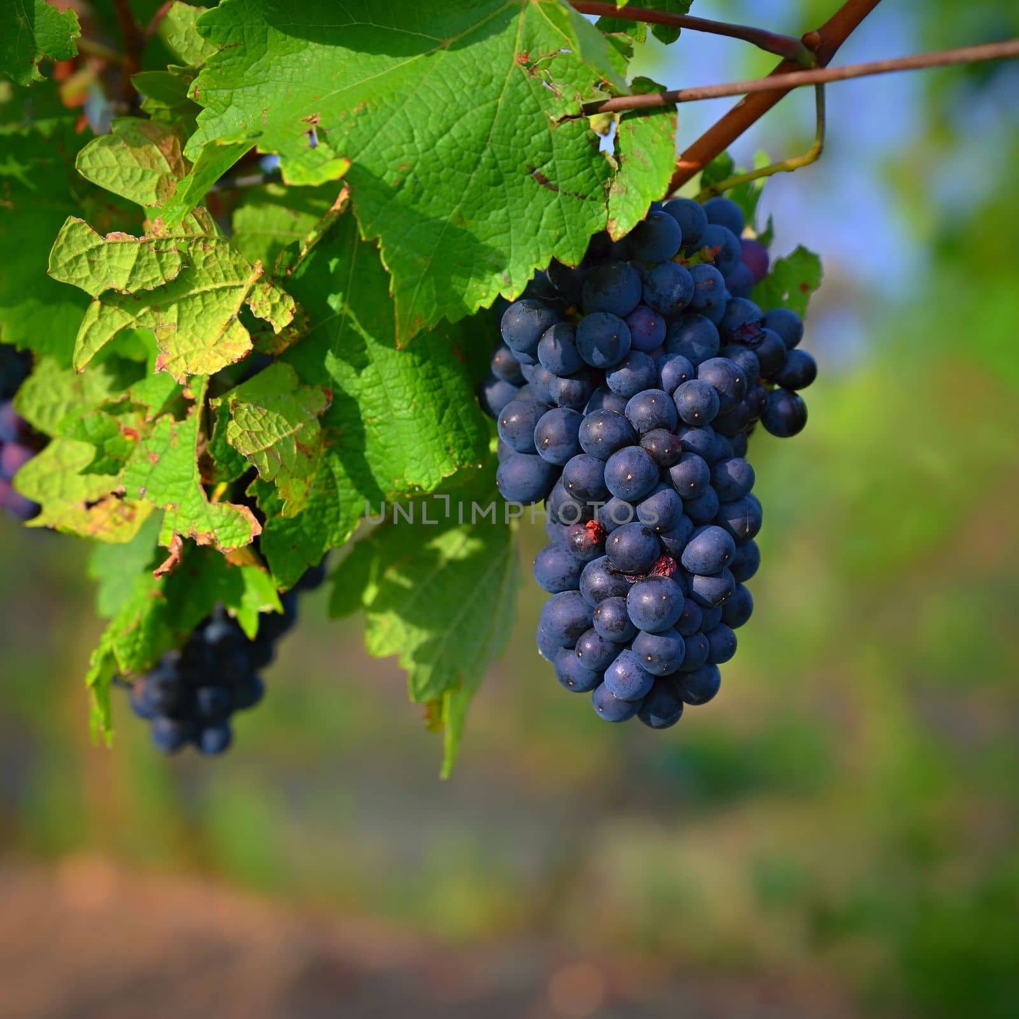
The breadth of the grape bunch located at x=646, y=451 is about 7.5 centimetres.
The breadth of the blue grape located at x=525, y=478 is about 1.4 centimetres.
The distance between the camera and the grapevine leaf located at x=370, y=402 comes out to 38.2 centimetres.
